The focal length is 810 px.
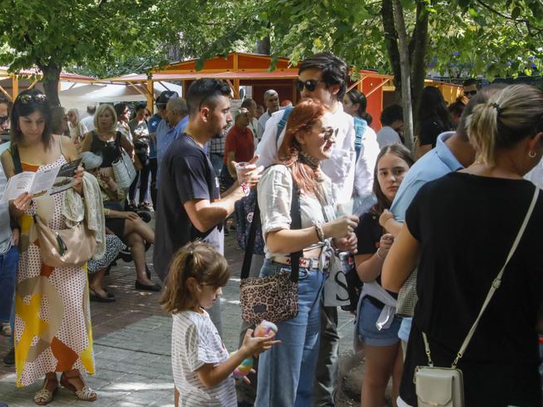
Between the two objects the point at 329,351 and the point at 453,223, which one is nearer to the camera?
the point at 453,223

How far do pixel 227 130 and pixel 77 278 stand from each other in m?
7.03

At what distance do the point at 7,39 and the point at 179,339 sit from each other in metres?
9.50

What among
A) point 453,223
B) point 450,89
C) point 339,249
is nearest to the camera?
point 453,223

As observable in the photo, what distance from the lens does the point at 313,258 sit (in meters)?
3.69

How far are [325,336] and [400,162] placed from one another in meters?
1.13

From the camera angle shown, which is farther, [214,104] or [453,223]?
[214,104]

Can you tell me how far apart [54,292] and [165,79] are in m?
12.6

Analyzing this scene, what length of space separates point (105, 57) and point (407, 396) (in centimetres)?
1038

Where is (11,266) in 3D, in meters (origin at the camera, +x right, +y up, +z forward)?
(-1.57, -0.38, 4.83)

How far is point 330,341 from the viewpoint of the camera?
452 centimetres

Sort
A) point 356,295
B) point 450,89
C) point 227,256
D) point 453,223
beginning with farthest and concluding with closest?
1. point 450,89
2. point 227,256
3. point 356,295
4. point 453,223

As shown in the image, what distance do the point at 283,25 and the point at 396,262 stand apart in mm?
4349

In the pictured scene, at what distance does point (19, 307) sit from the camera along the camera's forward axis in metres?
5.10

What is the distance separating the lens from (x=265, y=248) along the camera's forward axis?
362 cm

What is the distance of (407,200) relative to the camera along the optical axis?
133 inches

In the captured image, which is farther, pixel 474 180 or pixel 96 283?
pixel 96 283

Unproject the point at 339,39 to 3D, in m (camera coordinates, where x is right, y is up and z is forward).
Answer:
(0.58, 1.40, 6.96)

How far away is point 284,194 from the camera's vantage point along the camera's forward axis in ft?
11.4

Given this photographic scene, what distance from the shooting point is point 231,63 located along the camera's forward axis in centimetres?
1634

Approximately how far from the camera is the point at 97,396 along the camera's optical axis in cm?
524

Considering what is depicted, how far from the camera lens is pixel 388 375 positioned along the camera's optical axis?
4109 mm

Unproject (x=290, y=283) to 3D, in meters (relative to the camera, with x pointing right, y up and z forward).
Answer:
(0.08, -0.35, 3.59)
